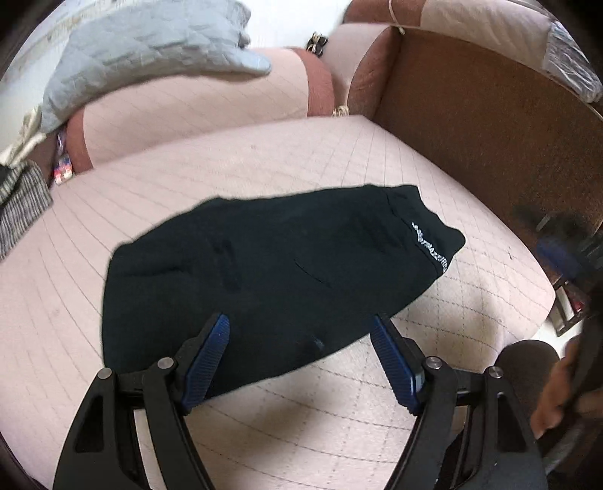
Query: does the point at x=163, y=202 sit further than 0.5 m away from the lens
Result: No.
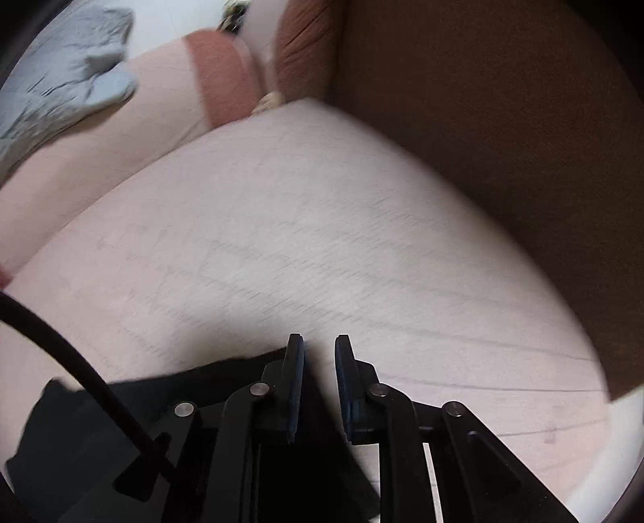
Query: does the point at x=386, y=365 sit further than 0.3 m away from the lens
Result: No.
